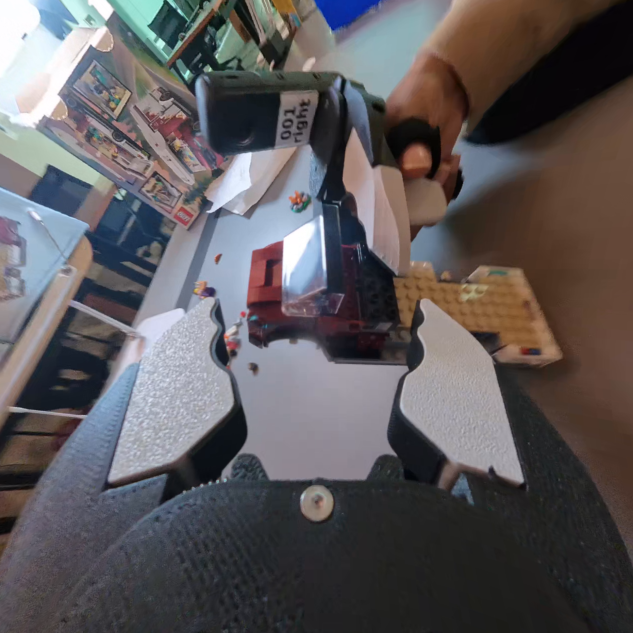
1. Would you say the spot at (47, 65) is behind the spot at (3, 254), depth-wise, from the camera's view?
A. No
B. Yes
B
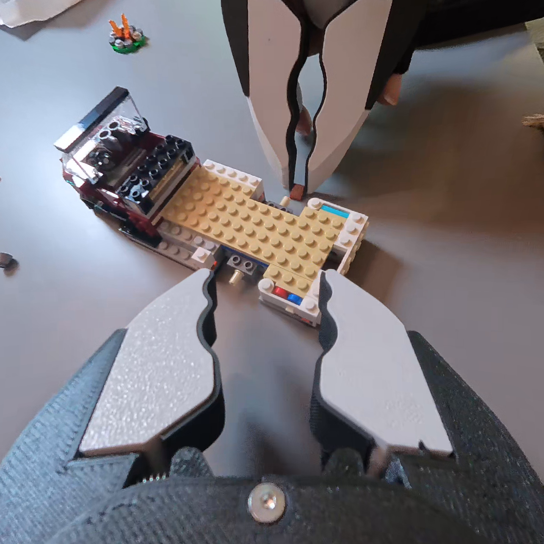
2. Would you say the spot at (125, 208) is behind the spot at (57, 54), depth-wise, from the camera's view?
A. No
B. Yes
A
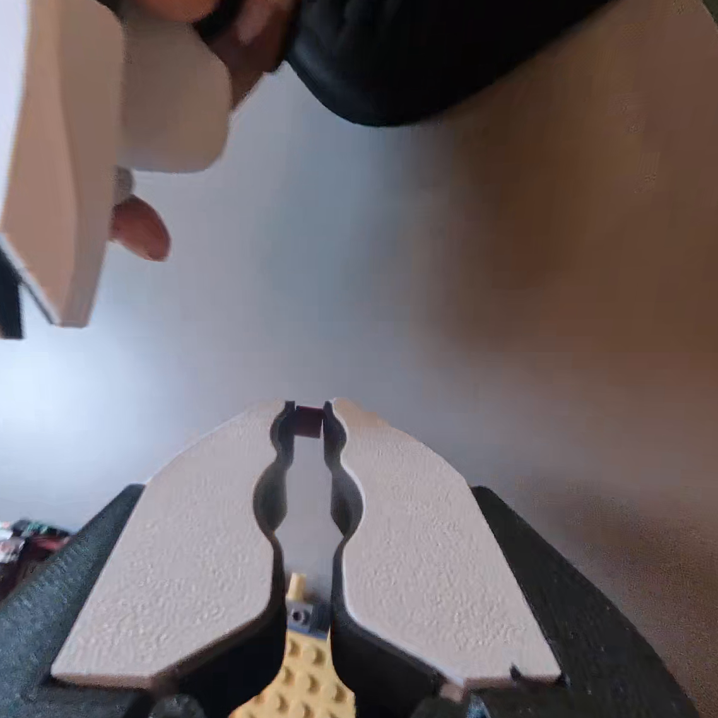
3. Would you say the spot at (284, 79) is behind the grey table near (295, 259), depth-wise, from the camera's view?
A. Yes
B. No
A
